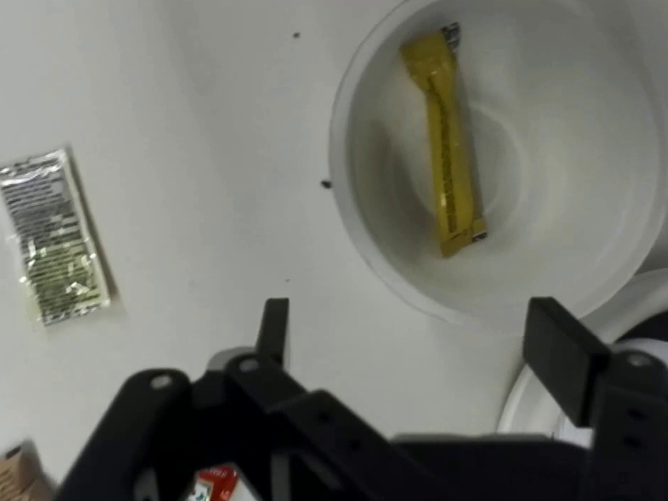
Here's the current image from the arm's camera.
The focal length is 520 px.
I'd like the distance from the camera to the narrow yellow sachet near column 448, row 144. It's 26.4 centimeters away.
Is the silvery packet near column 54, row 237 in excess of 9.9 centimeters from the lens? Yes.
What's the length of the vector from the silvery packet near column 54, row 237 to point column 375, row 310? 16.0 centimeters or so.
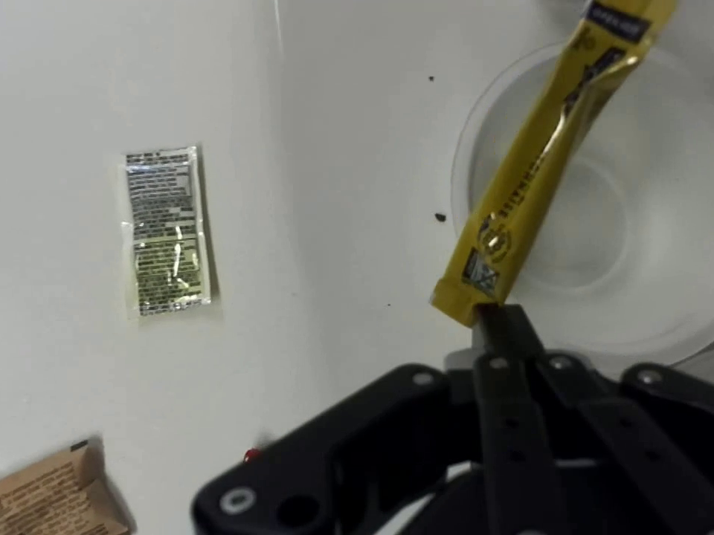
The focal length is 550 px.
I'd like the distance from the camera to point column 326, row 235. It's 27.5 centimeters away.
Is the white bowl near column 698, row 193 in excess of 60 centimeters from the lens? No.
What's the length of the vector from the white bowl near column 698, row 193 to point column 314, row 401? 22.2 centimeters or so.
